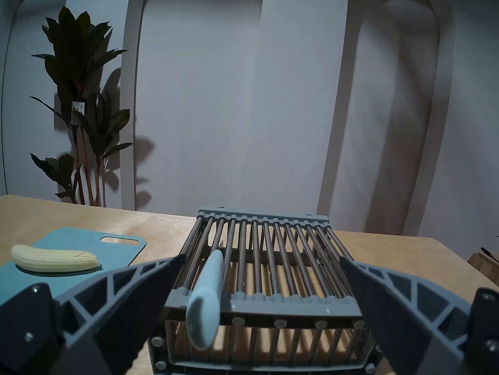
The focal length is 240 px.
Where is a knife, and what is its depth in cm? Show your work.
Location: (205, 304)
Edges: (189, 297), (220, 300)
Size in the image = sqrt((220 - 189)^2 + (300 - 297)^2) = 31 px
Real size ≈ 1.8 cm
Depth = focal length * real size / size in the image = 240 * 1.8 / 31 = 13.9 cm
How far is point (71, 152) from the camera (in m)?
1.401
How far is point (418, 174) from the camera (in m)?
1.673
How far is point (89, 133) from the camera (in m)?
1.258
